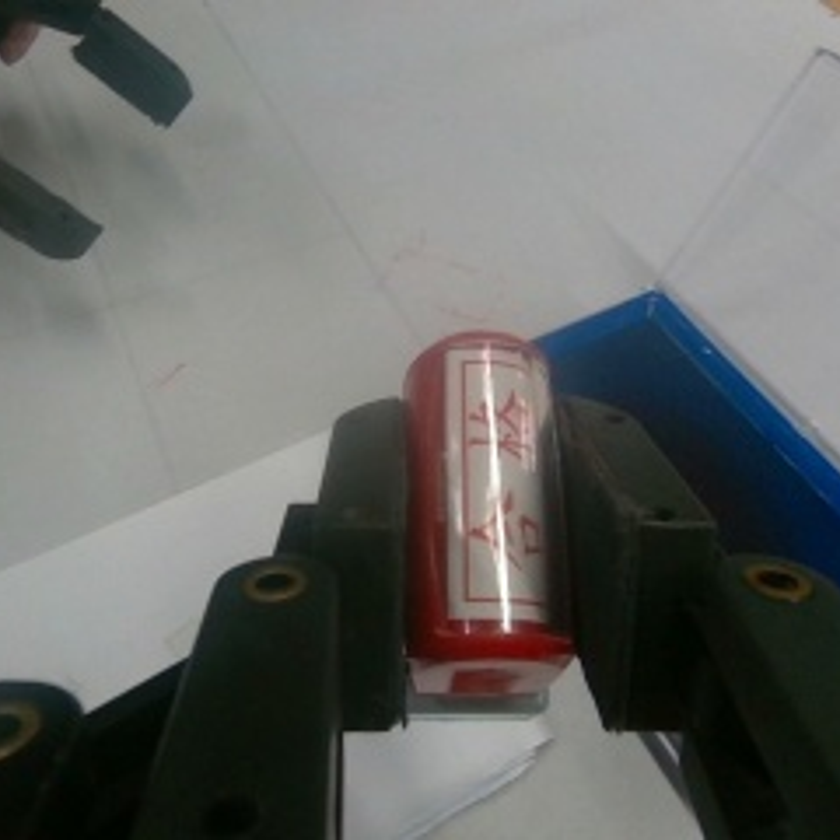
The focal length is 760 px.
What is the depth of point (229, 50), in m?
0.365
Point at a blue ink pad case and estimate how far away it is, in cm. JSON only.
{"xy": [792, 509], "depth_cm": 20.7}
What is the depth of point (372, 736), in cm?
18.3
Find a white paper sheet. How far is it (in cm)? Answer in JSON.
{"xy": [106, 579], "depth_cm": 20.6}
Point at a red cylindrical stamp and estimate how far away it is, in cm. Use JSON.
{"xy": [477, 502], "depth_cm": 8.9}
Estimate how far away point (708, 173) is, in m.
0.317
